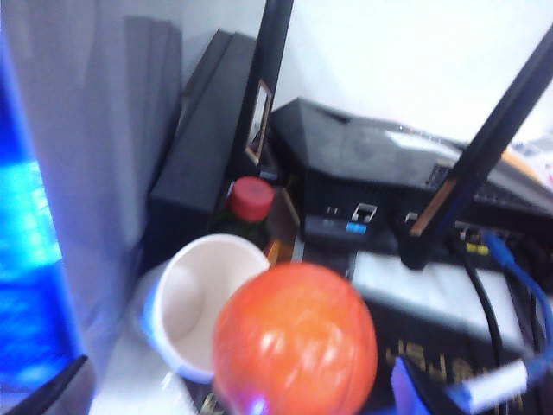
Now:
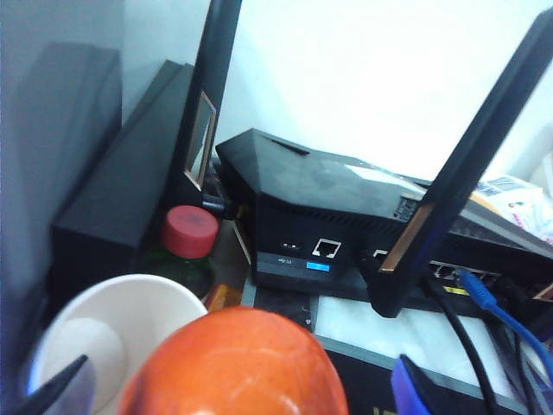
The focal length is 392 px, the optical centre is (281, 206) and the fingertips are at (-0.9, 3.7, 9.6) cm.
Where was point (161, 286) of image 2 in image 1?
[233, 244]
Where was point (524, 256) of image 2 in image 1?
[546, 220]
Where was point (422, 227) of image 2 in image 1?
[447, 198]
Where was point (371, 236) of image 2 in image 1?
[404, 201]
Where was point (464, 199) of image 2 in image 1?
[485, 174]
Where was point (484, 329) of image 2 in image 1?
[503, 281]
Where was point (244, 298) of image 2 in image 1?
[294, 252]
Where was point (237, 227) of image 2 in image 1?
[288, 193]
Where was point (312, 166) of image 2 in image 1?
[353, 135]
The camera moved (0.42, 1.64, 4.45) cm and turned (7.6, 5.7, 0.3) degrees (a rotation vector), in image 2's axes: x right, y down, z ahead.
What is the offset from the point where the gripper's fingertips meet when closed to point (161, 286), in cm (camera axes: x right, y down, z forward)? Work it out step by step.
In image 1: (233, 244)
Lens distortion: small
Without the rotation = (233, 244) rotated by (-7.6, -5.7, -0.3) degrees = (192, 299)
Disparity in x = 192 - 161 = 31 px
Pixels from centre = 192 - 281 = -89 px
Depth = (focal length × move right - pixels from centre × move ahead) / disparity = (392 × 0.42 - (-89) × 4.45) / 31 = (164.64 - (-396.05)) / 31 = 560.69 / 31 = 18.1 cm
Right of the camera = (x - centre x) × depth / focal length = (161 - 281) × 18.1 / 392 = -5.5 cm
Down from the camera = (y - centre y) × depth / focal length = (286 - 206) × 18.1 / 392 = 3.7 cm
Offset = (right, down, depth) - fingertips = (-5.5, 3.7, 18.1) - (-0.9, 3.7, 9.6) = (-4.6, 0.0, 8.5) cm
Is that point where the fingertips would close? no
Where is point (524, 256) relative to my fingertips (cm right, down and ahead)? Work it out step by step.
In image 1: (546, 220)
Lens distortion: small
Without the rotation = (546, 220) rotated by (-7.6, -5.7, -0.3) degrees = (496, 269)
Disparity in x = 496 - 524 = -28 px
Pixels from centre = 496 - 281 = 215 px
Depth = (focal length × move right - pixels from centre × move ahead) / disparity = (392 × 0.42 - 215 × 4.45) / (-28) = (164.64 - 956.75) / (-28) = -792.11 / (-28) = 28.3 cm
Right of the camera = (x - centre x) × depth / focal length = (524 - 281) × 28.3 / 392 = 17.5 cm
Down from the camera = (y - centre y) × depth / focal length = (256 - 206) × 28.3 / 392 = 3.6 cm
Offset = (right, down, depth) - fingertips = (17.5, 3.6, 28.3) - (-0.9, 3.7, 9.6) = (18.4, -0.1, 18.7) cm
Is that point where the fingertips would close? no
